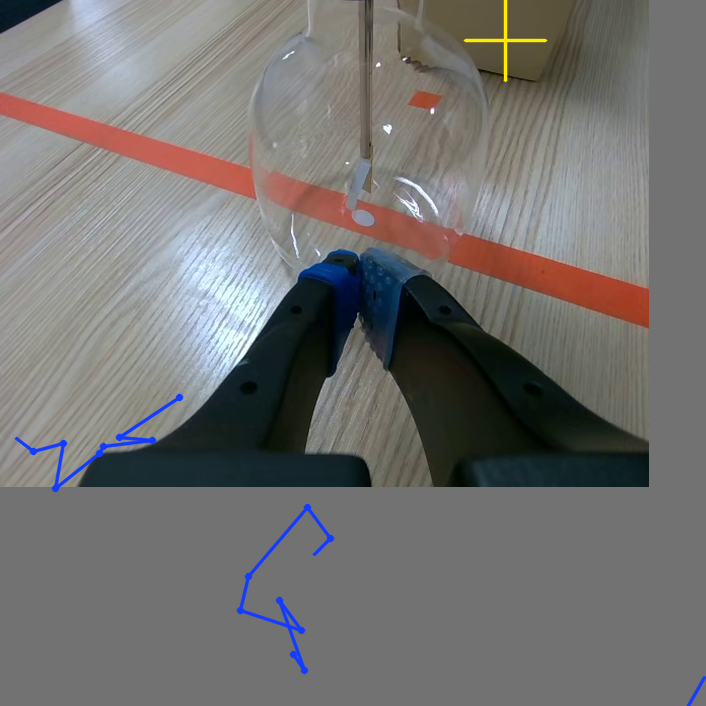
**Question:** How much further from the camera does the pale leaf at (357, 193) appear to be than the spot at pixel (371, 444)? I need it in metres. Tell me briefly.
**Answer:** by 0.067 m

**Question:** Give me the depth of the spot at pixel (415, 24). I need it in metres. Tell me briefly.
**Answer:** Maybe 0.273 m.

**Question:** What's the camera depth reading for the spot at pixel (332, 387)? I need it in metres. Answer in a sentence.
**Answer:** I'd say 0.157 m.

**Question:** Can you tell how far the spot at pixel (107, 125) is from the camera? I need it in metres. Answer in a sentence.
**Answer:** I'd estimate 0.268 m.

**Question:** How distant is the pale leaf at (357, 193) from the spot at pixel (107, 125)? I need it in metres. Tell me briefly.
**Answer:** Somewhere around 0.183 m.

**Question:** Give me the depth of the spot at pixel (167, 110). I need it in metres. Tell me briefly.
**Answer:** Close to 0.274 m.

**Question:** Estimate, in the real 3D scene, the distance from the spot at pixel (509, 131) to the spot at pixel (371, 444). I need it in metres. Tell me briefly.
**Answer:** About 0.197 m.

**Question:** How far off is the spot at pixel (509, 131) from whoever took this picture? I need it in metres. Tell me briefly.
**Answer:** About 0.240 m from the camera.

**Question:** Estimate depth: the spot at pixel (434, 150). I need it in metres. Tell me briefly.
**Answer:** Somewhere near 0.234 m.

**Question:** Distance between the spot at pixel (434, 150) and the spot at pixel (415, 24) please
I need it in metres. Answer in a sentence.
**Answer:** I get 0.104 m.

